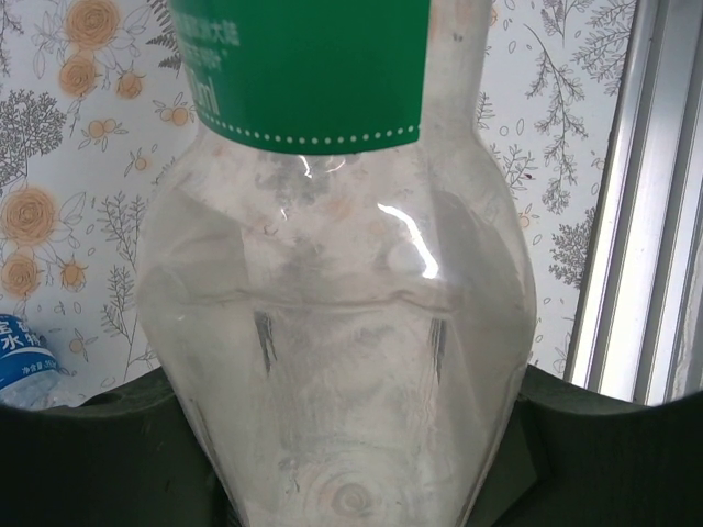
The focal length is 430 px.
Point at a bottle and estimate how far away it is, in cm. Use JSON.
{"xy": [335, 286], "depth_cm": 28.6}
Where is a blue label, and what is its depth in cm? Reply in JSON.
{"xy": [25, 357], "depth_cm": 25.1}
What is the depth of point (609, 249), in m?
0.28
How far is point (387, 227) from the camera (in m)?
0.29
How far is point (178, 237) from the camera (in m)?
0.29
